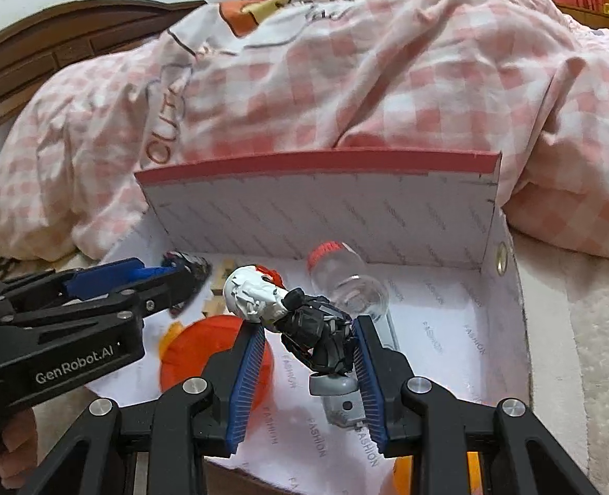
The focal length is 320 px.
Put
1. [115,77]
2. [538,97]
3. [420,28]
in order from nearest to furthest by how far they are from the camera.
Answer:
[538,97] → [420,28] → [115,77]

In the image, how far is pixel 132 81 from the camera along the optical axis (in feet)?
0.897

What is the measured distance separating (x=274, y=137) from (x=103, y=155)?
0.661 feet

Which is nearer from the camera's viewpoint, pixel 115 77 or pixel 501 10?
pixel 501 10

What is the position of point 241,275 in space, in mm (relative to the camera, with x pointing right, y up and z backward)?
(-25, -11, -124)

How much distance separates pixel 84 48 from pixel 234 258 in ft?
4.436

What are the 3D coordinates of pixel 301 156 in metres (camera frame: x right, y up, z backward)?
(-0.002, 0.055, -0.187)

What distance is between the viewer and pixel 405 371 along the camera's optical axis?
8.3 cm

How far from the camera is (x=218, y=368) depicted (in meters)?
0.088

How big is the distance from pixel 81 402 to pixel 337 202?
24.7 cm

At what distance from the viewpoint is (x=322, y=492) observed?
0.121 metres

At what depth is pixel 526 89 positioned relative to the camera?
15.6 centimetres

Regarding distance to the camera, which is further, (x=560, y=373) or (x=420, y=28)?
(x=420, y=28)

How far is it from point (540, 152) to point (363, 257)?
0.149m

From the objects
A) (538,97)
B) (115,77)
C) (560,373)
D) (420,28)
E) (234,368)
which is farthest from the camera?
(115,77)

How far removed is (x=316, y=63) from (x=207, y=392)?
0.744 ft

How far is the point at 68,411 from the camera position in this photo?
176 millimetres

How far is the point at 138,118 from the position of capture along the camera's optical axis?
28.4cm

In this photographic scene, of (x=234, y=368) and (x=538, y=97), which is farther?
(x=538, y=97)

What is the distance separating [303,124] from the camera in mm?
223

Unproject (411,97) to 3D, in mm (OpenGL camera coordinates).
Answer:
(69, 97, -183)

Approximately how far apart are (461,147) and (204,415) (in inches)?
7.64

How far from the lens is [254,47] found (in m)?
0.237
